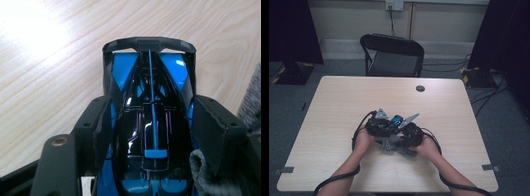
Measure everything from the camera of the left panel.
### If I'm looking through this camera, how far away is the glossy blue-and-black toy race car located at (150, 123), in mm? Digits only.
86

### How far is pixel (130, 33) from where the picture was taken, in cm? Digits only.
19.0

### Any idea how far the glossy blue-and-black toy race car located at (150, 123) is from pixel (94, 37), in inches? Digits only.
5.3

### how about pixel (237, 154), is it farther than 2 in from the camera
Yes.

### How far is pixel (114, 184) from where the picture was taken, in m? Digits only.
0.077

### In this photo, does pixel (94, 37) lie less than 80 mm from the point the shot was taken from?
No.

